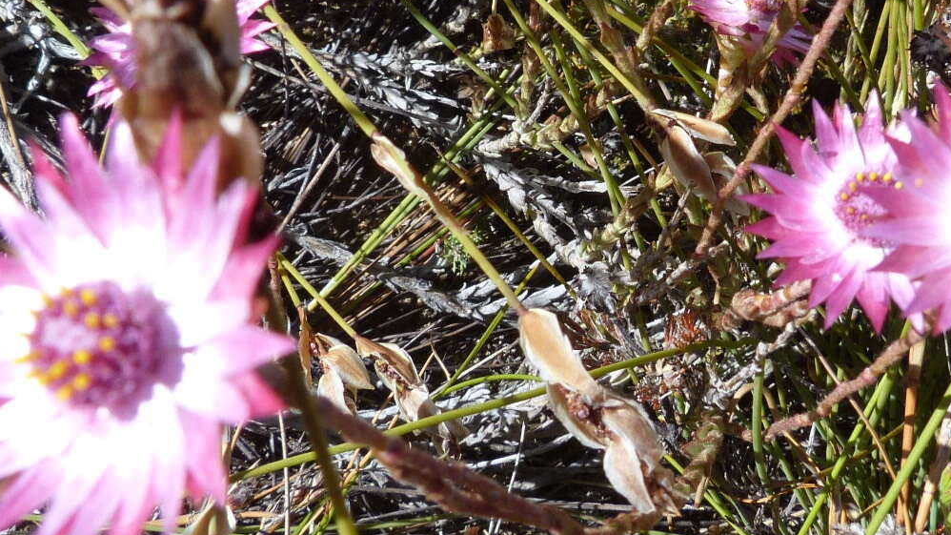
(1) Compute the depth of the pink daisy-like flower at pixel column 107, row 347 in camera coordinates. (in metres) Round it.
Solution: 0.12 metres
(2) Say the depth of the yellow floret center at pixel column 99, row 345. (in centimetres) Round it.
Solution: 12 centimetres
